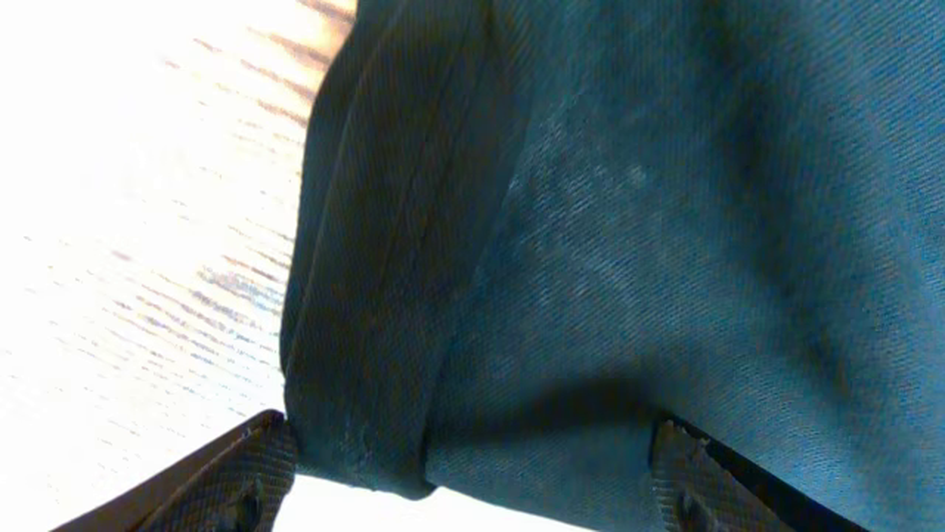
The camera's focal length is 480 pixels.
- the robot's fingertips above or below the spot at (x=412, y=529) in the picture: Above
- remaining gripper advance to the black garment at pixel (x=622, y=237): 0.017 meters
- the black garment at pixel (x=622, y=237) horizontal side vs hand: Right
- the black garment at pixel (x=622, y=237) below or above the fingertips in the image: Above
